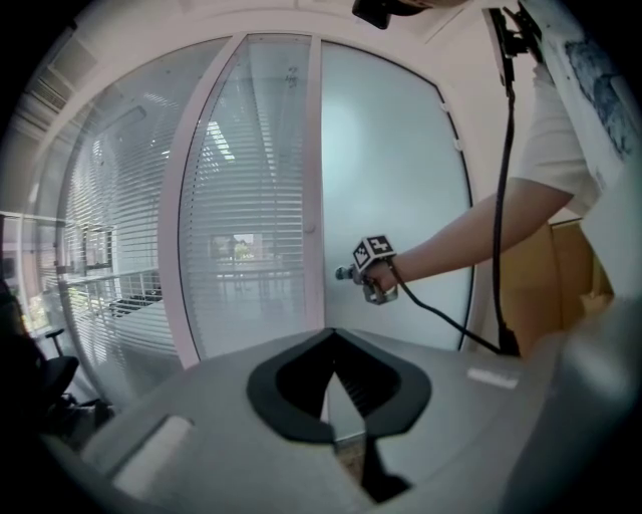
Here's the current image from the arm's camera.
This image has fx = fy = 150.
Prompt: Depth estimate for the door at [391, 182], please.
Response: ~19.8 inches

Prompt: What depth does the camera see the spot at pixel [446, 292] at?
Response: ~23.0 inches

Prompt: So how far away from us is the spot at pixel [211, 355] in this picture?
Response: ~14.5 inches

